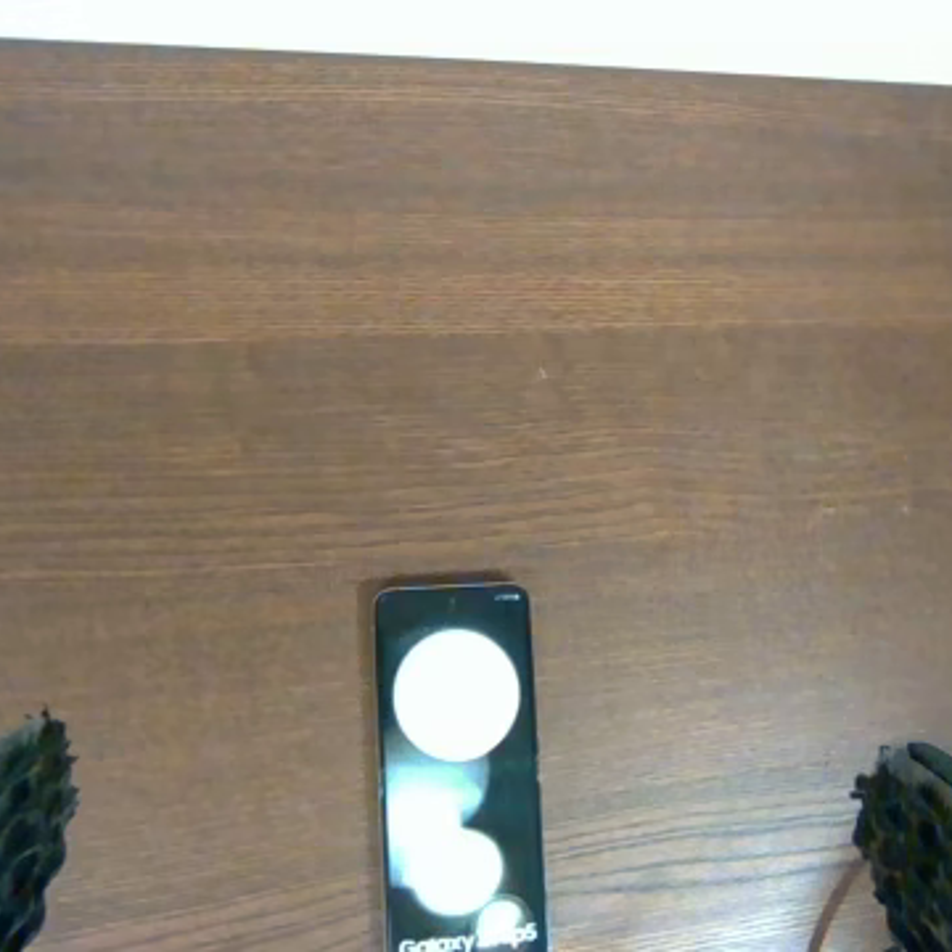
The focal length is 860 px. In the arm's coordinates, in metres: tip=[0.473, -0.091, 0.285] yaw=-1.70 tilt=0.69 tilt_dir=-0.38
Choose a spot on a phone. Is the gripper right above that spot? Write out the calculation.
Phone: pixel (450, 630)
Going straight down, the gripper lands at: (344, 689)
Gap right in the image ~ 0.046 m
Gap up in the image ~ 0.026 m
Image right, in the arm's axes = (cos(yaw), sin(yaw)) = (cos(-1.70), sin(-1.70)) = (-0.129, -0.992)
Image up, in the arm's axes = (-sin(yaw), cos(yaw)) = (0.992, -0.129)
Move = gap right * image right + gap up * image up = 0.046 * (-0.129, -0.992) + 0.026 * (0.992, -0.129) = (0.020, -0.049) m
Target = tip + move = (0.473, -0.091) + (0.020, -0.049) = (0.493, -0.140) m
Length of the move = sqrt(0.020**2 + (-0.049)**2) = 0.053 m
Lined up (within 0.02 m)? 0.053 >= 0.02, so no
